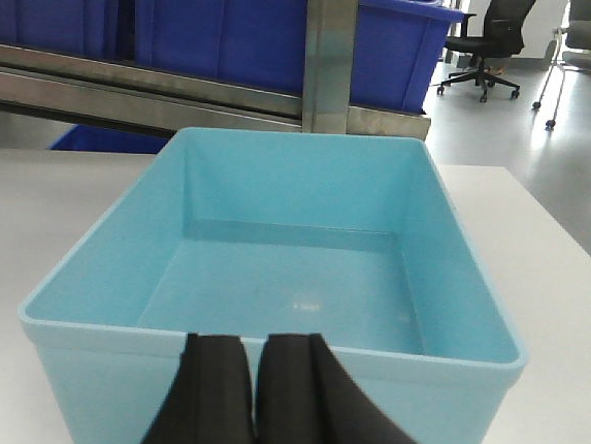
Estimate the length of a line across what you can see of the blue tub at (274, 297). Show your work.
Real size ≈ 23.8 cm
Edge pixels: (39, 286), (498, 308)
Size in pixels = √((498 − 39)² + (308 − 286)²) = 460 px
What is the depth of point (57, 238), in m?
0.52
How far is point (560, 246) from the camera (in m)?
0.54
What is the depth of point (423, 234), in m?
0.43
